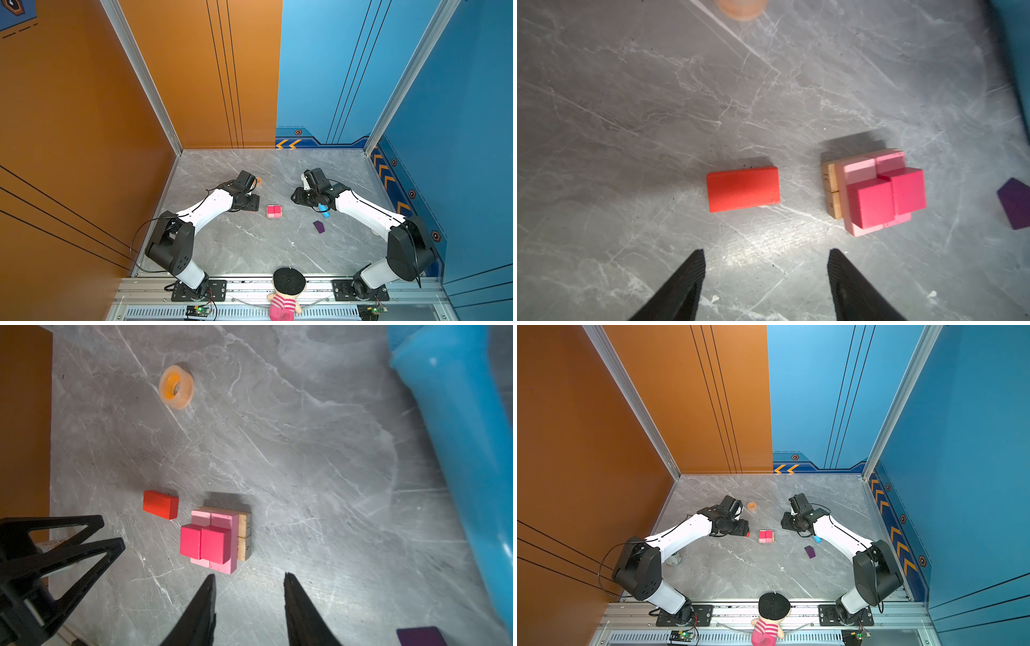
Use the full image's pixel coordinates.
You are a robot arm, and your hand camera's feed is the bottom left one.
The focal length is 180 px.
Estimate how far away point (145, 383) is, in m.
0.304
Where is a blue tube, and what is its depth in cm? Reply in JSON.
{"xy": [457, 450], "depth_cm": 11.7}
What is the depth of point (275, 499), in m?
0.204
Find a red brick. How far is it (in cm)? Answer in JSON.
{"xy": [161, 504], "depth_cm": 26.4}
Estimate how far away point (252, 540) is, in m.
0.216
